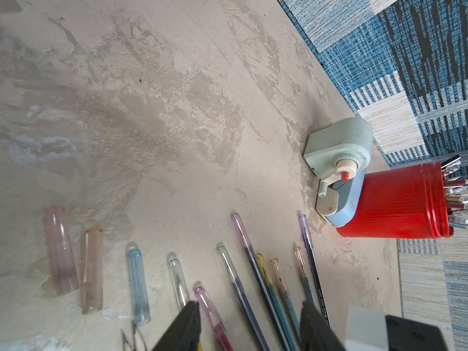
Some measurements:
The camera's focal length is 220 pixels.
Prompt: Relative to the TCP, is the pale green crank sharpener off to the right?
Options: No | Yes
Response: Yes

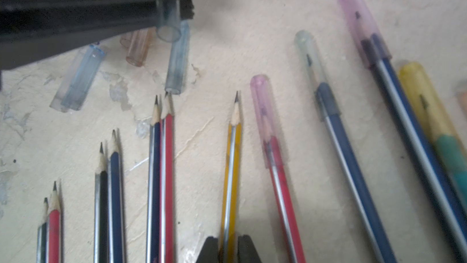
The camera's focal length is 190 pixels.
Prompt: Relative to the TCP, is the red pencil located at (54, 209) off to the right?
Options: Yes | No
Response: No

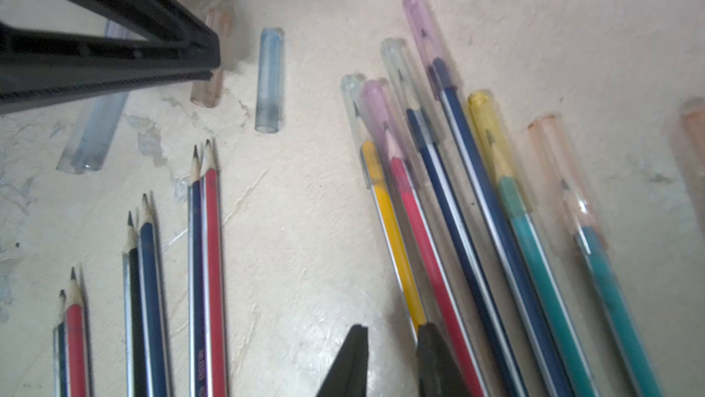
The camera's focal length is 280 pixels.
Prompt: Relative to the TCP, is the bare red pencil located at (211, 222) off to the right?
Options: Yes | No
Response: No

